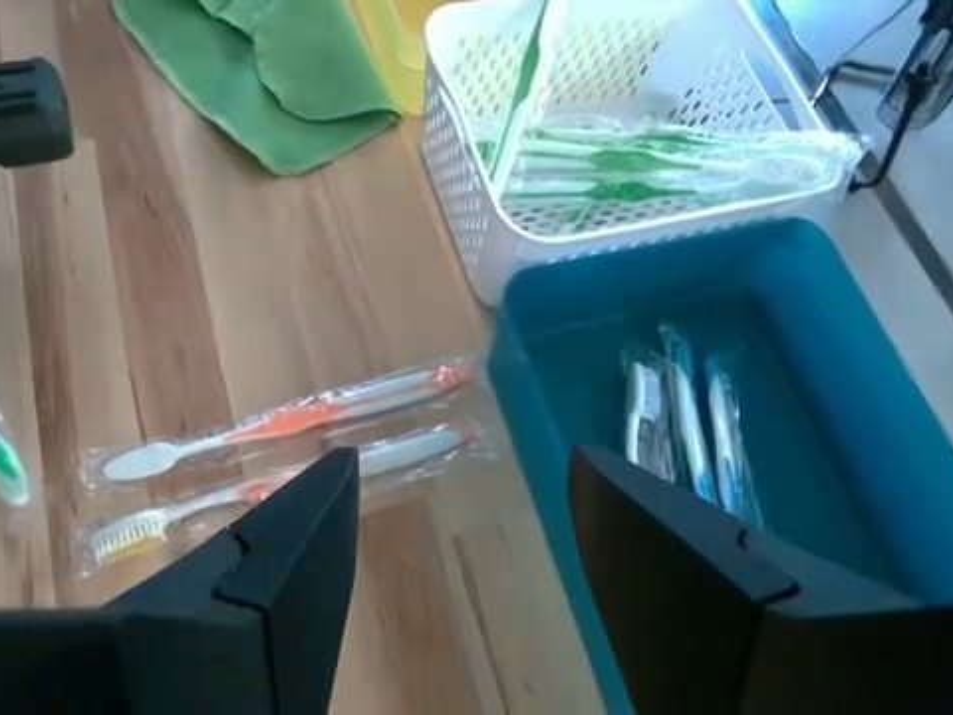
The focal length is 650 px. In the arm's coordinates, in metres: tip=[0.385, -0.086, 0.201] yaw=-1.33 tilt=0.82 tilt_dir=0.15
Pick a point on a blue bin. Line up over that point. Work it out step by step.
Blue bin: at (888, 477)
Spot straight below the gripper: (393, 594)
Error right in the picture ≈ 0.248 m
Error up in the picture ≈ 0.055 m
Picture right, in the arm's axes = (cos(yaw), sin(yaw)) = (cos(-1.33), sin(-1.33)) = (0.238, -0.971)
Picture up, in the arm's axes = (-sin(yaw), cos(yaw)) = (0.971, 0.238)
Move = error right × picture right + error up × picture up = 0.248 × (0.238, -0.971) + 0.055 × (0.971, 0.238) = (0.112, -0.228) m
New position = tip + move = (0.385, -0.086) + (0.112, -0.228) = (0.497, -0.314) m
Length of the move = √(0.112² + (-0.228)²) = 0.254 m
Lined up to begin with (within 0.02 m)? 0.254 ≥ 0.02, so no
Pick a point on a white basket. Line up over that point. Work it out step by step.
White basket: at (638, 147)
Spot straight below the gripper: (393, 594)
Error right in the picture ≈ 0.119 m
Error up in the picture ≈ 0.214 m
Picture right, in the arm's axes = (cos(yaw), sin(yaw)) = (cos(-1.33), sin(-1.33)) = (0.238, -0.971)
Picture up, in the arm's axes = (-sin(yaw), cos(yaw)) = (0.971, 0.238)
Move = error right × picture right + error up × picture up = 0.119 × (0.238, -0.971) + 0.214 × (0.971, 0.238) = (0.236, -0.065) m
New position = tip + move = (0.385, -0.086) + (0.236, -0.065) = (0.621, -0.151) m
Length of the move = √(0.236² + (-0.065)²) = 0.245 m
Lined up to begin with (within 0.02 m)? 0.245 ≥ 0.02, so no
